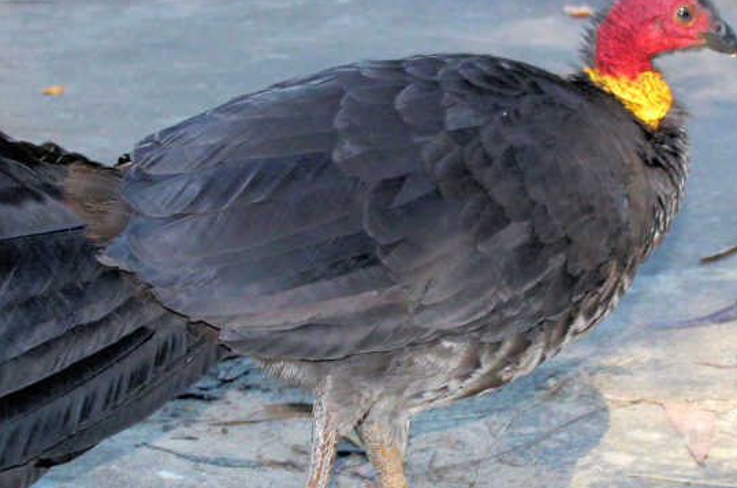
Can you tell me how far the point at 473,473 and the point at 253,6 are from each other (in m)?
5.02

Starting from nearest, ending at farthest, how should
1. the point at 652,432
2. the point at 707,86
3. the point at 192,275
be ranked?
1. the point at 192,275
2. the point at 652,432
3. the point at 707,86

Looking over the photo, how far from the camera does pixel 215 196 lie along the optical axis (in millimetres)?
3208

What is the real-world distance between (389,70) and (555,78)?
1.58 feet

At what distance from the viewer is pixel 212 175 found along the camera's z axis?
324 centimetres

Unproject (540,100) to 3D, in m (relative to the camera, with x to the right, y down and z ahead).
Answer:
(0.43, -0.36, 3.51)

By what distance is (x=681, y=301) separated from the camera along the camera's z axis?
4920 millimetres

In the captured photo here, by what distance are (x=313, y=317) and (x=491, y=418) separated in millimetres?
1322

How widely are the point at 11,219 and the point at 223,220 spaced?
1.68 ft

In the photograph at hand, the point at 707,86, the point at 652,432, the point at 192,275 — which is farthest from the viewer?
the point at 707,86

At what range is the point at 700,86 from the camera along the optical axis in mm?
7052

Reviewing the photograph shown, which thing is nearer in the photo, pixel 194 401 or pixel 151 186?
pixel 151 186

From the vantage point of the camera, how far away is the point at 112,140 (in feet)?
20.0

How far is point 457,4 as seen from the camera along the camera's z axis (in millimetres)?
8389

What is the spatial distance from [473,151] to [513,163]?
10 cm

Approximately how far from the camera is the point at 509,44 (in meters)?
7.58

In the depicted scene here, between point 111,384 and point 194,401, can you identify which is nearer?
point 111,384

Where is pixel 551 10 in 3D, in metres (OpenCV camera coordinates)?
(1.05, -1.35, 8.17)

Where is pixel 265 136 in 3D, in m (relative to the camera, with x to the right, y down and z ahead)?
(-0.24, -0.25, 3.28)

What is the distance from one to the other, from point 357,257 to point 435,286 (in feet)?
0.64

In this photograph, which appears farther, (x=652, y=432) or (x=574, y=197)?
(x=652, y=432)

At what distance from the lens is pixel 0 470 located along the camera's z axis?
3.13m

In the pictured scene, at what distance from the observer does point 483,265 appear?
3.25 m
